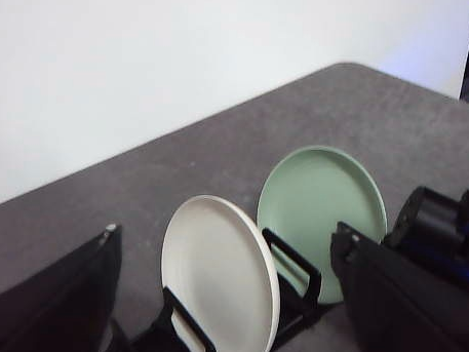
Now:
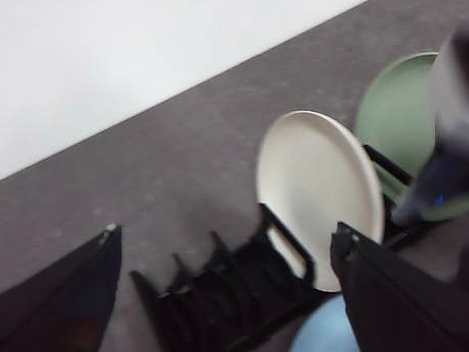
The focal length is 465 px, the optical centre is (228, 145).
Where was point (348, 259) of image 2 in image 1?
on the gripper
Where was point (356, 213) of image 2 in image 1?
[256, 298]
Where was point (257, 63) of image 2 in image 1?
[166, 142]
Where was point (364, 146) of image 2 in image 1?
[264, 230]
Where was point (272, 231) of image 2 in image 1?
[174, 316]
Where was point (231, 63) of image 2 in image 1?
[141, 141]
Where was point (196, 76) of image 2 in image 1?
[104, 152]
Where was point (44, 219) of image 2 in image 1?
out of view
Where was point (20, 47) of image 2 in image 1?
out of view
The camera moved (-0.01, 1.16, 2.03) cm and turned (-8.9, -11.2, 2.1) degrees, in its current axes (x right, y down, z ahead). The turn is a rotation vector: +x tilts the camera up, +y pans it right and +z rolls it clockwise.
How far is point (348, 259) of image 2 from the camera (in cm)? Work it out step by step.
In image 1: it moves with the camera, so can't triangulate
Estimated depth ≈ 11.8 cm
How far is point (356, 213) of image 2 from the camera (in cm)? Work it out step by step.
In image 1: (256, 298)
Lens distortion: small
With the camera's turn undone = (256, 298) rotated by (8.9, 11.2, -2.1) degrees = (351, 222)
Shift in y = 222 - 213 = 9 px, too small to triangulate
Estimated depth ≈ 48.4 cm
